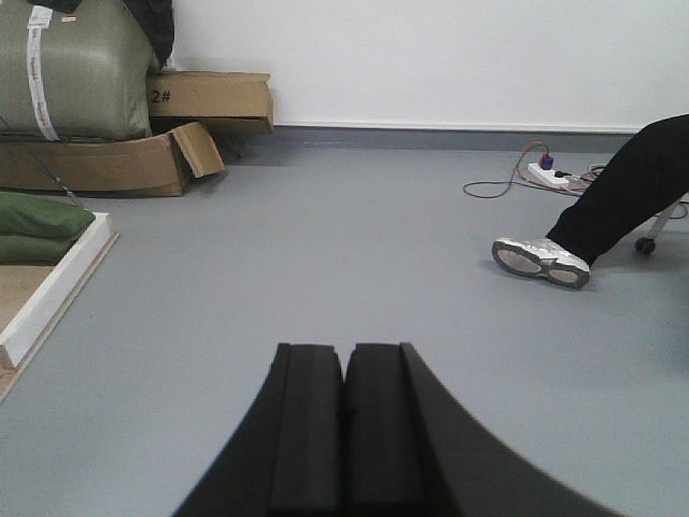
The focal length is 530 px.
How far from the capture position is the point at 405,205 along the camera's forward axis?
6.953 ft

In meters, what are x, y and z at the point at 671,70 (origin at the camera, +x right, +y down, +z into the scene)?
(1.444, -0.753, 2.370)

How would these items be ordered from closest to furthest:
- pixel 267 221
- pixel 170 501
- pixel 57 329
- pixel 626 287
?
pixel 170 501, pixel 57 329, pixel 626 287, pixel 267 221

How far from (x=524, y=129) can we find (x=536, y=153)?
132 millimetres

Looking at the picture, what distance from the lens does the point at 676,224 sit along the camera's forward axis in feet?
6.66

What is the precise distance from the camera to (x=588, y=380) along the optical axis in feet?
4.38

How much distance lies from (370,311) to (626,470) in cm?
71.6

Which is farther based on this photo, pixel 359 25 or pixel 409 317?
pixel 359 25

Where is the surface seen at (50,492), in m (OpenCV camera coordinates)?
(-0.574, 0.493, 1.050)

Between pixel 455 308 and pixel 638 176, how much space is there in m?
0.67

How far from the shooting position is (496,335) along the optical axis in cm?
146.8

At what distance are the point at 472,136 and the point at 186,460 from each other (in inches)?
77.93

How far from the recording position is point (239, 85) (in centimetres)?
221.1

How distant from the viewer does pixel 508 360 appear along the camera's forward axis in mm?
1388

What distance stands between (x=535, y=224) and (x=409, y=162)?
2.308ft

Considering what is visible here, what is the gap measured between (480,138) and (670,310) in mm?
1252

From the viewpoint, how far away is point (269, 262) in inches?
69.03

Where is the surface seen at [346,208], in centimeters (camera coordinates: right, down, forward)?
(0.9, -12.7, 208.3)

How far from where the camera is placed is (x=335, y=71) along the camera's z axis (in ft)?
7.94

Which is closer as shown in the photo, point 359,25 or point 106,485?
point 106,485

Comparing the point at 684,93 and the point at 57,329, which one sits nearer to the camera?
the point at 57,329

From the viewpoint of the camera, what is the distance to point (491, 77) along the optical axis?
2.41 meters

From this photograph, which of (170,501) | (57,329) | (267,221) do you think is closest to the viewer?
(170,501)
